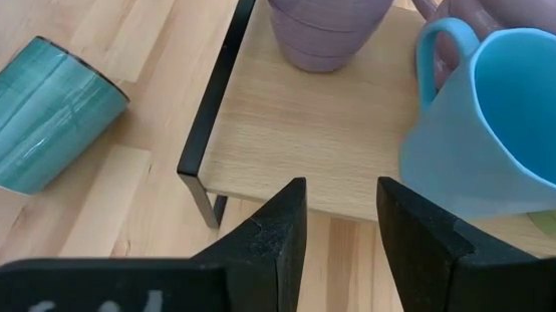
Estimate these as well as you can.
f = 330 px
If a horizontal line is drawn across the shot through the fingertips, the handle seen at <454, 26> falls above it.
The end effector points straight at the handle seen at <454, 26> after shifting 66mm right and 48mm up.
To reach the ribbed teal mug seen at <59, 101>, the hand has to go left.
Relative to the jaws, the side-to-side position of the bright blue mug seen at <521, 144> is 123mm right.
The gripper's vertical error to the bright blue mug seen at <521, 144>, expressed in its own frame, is 25mm down.
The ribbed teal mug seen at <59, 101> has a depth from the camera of 272mm.
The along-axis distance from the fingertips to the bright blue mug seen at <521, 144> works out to 97mm.
